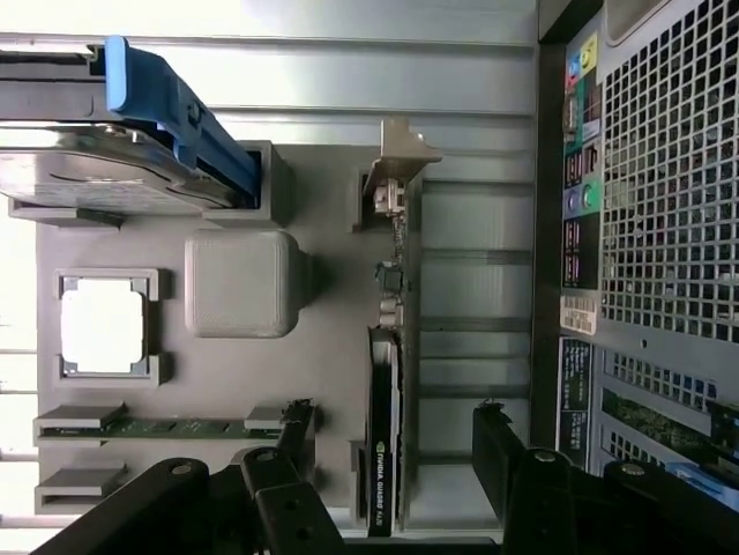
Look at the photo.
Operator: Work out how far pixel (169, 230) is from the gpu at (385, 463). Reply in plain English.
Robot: The distance is about 17.2 cm.
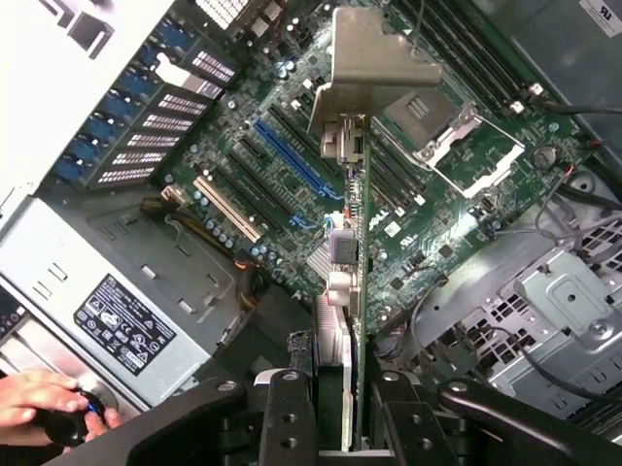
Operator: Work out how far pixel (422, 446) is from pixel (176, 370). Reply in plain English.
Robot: The distance is about 23.7 cm.
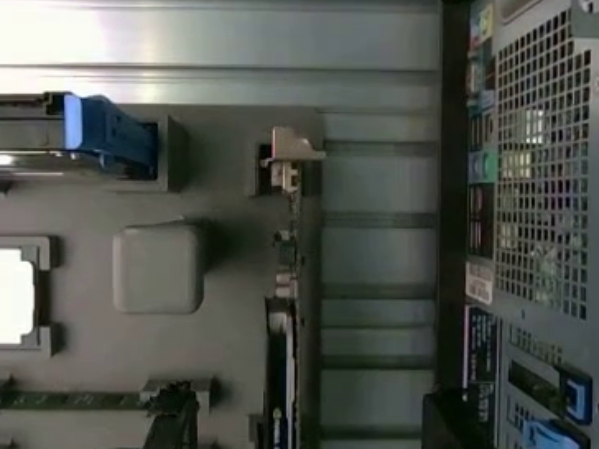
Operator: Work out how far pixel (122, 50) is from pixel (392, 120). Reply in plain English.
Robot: The distance is about 15.3 cm.
